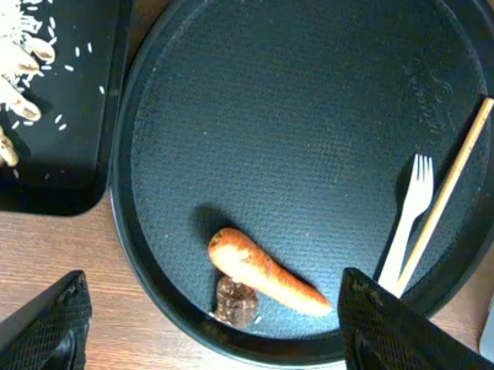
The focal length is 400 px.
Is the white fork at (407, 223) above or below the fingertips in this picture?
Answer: above
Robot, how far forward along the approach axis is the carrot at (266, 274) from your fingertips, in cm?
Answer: 17.7
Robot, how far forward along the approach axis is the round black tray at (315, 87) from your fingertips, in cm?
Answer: 24.1
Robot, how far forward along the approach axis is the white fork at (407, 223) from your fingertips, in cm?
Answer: 22.6
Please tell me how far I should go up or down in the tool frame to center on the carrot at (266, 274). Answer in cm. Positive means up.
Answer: -16.2
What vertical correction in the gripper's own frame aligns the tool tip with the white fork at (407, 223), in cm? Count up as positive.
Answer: -14.7
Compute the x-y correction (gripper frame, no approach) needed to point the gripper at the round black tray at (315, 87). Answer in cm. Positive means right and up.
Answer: [7.7, -2.4]
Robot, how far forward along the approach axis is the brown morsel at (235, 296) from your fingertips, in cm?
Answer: 17.5
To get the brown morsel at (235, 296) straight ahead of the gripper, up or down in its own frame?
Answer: down
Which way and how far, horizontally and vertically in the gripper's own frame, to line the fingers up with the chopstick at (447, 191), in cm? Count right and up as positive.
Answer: [21.4, -12.5]
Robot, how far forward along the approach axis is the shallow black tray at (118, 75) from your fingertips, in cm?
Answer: 20.1
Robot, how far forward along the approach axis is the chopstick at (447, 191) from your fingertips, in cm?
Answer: 24.6
